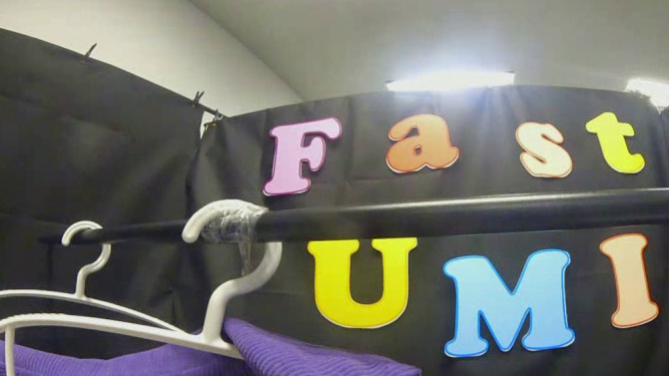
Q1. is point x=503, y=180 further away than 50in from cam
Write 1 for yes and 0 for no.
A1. 0

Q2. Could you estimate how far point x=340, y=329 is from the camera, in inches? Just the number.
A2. 30.0

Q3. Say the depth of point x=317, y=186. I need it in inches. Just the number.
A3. 39.8

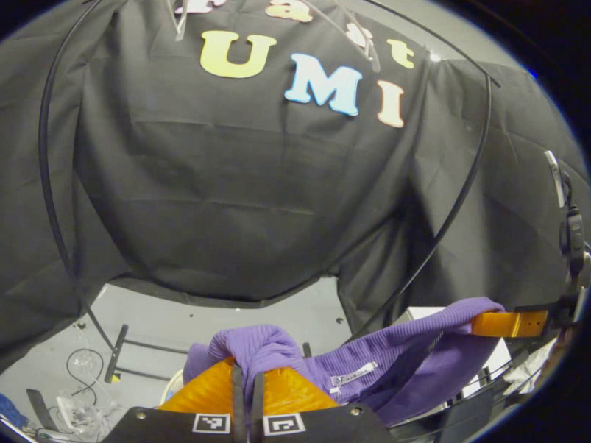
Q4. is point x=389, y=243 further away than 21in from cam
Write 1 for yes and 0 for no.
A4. 1

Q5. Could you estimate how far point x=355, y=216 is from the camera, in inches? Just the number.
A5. 48.7

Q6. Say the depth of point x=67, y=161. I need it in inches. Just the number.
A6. 23.0

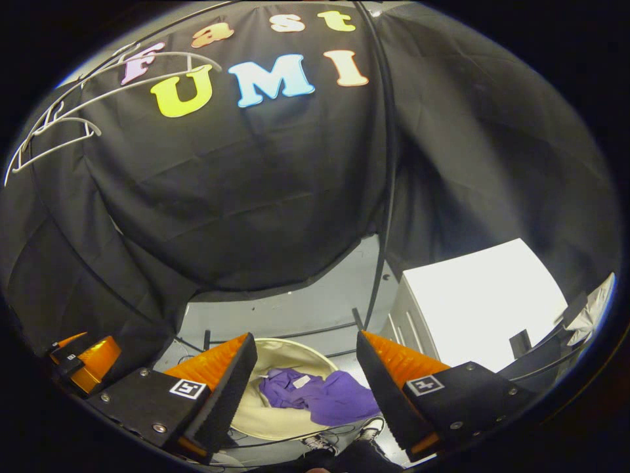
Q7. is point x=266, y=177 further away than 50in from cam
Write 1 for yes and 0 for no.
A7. 0

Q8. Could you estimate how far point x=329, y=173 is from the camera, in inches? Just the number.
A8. 35.9

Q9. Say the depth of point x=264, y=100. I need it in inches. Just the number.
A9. 27.3

